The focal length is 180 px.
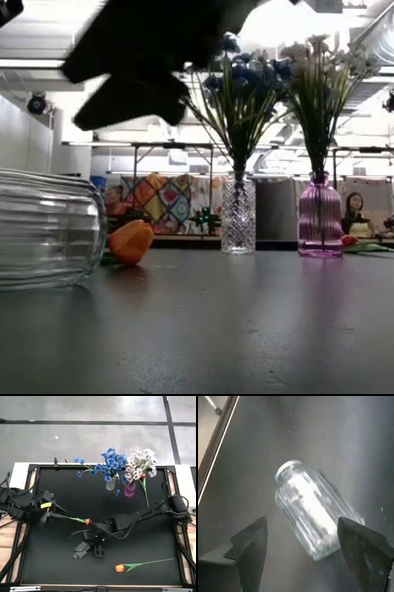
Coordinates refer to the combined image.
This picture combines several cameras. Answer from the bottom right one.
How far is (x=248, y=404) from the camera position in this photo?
0.297 metres

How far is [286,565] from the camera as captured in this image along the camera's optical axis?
0.196 meters

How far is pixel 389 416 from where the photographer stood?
0.760 feet

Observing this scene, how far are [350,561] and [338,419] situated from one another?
21.0cm

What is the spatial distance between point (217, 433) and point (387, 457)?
25.9 centimetres

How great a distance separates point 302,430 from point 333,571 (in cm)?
18.8

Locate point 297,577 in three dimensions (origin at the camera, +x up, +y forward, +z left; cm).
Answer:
(-9.0, 18.9, -0.2)

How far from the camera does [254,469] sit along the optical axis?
9.78 inches

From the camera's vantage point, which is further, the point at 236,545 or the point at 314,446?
the point at 314,446

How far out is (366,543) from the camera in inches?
3.00

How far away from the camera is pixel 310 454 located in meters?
0.238

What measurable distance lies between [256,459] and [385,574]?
0.735ft

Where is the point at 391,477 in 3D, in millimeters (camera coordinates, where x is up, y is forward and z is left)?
(18, 204, -109)

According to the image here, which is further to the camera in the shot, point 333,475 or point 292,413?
point 292,413

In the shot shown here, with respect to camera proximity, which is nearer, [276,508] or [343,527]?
[343,527]

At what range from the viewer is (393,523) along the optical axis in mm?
188

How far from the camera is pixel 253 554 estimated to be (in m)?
0.072
